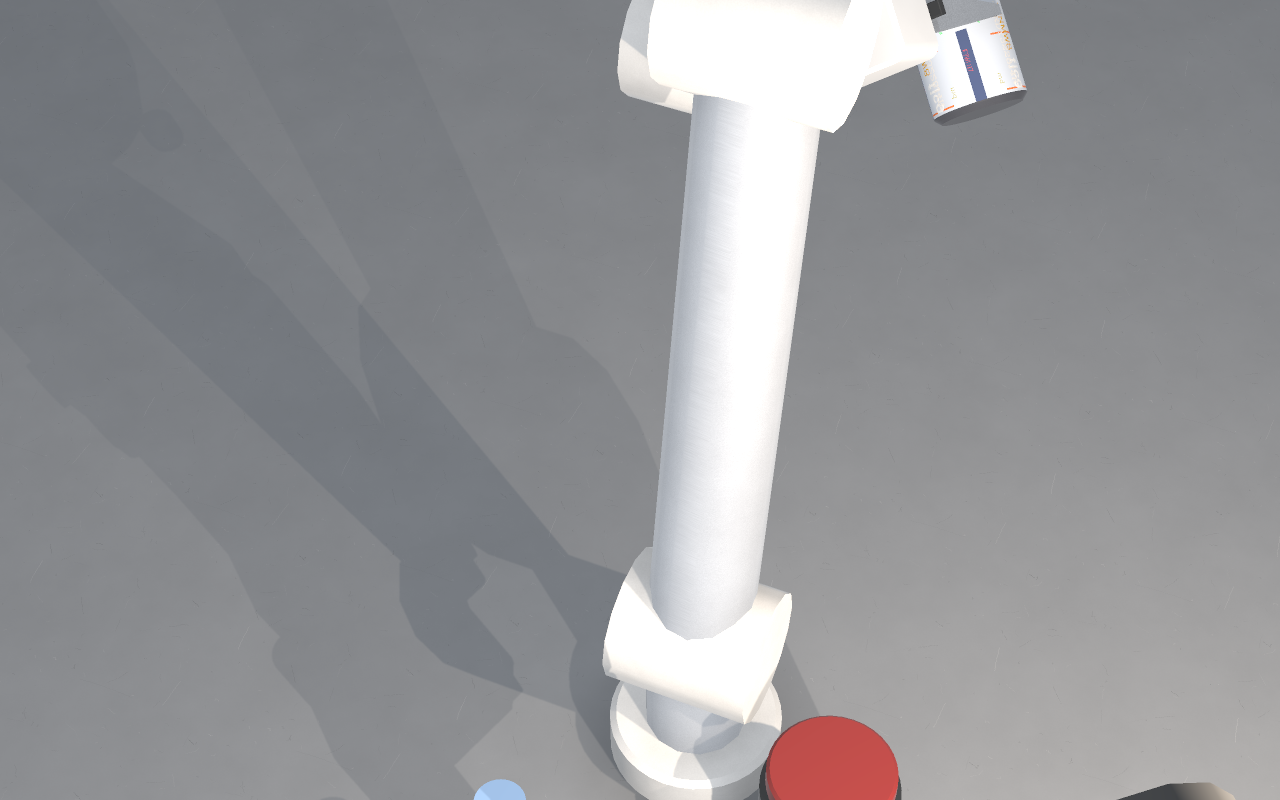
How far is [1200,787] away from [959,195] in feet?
3.410

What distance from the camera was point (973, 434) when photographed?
157.1 centimetres

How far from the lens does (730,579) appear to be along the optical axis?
124.4cm

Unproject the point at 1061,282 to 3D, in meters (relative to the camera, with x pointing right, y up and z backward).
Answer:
(0.320, 0.089, -1.669)

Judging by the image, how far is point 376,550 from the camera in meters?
1.505

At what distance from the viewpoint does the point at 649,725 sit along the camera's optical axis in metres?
1.370

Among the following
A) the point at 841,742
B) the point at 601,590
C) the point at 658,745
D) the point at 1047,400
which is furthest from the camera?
the point at 1047,400

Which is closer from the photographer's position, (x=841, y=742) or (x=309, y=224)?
(x=841, y=742)

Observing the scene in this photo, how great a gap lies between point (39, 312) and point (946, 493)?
689 millimetres

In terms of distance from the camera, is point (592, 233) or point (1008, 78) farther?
point (592, 233)

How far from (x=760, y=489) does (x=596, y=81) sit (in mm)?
696

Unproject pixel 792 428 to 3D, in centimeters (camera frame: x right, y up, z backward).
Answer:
(10.9, -2.0, -157.5)

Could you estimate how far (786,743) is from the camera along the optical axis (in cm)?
126.8

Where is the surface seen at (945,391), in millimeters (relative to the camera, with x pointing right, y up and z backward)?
(222, 6, -1598)

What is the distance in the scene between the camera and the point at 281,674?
1.439 meters

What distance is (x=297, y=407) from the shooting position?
62.59 inches

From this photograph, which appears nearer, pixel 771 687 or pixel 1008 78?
pixel 771 687

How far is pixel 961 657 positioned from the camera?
4.743 ft

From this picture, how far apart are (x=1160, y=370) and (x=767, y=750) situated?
0.459 m

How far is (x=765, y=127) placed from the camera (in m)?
1.045

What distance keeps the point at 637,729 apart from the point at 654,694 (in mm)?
46

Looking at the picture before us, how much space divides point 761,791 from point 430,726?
0.822ft

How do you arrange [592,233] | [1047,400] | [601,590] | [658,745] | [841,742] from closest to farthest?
[841,742] < [658,745] < [601,590] < [1047,400] < [592,233]
